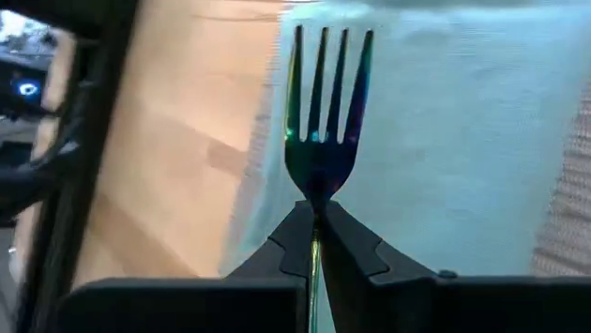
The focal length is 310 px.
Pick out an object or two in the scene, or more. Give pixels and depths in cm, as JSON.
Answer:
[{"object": "fork", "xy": [319, 169], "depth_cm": 10.5}]

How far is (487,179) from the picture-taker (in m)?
0.107

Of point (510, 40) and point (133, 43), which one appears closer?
point (510, 40)

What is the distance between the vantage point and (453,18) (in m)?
0.115

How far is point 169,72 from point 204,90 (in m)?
0.044

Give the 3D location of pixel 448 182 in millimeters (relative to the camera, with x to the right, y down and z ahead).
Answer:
(57, 6, 113)

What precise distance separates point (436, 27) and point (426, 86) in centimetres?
2.4

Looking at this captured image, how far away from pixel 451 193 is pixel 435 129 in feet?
0.080

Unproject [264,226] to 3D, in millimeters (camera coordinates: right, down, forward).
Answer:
(-17, 32, 162)

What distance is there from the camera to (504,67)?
0.106 m

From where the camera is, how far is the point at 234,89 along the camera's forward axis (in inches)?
7.41

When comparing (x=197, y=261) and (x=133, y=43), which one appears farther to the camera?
(x=133, y=43)

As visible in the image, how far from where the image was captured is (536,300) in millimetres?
37

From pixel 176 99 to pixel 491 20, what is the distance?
0.626 ft

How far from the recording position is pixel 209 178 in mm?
195

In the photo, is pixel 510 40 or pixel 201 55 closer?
pixel 510 40

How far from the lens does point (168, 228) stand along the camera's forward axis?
0.216 metres

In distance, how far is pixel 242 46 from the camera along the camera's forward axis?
0.187m
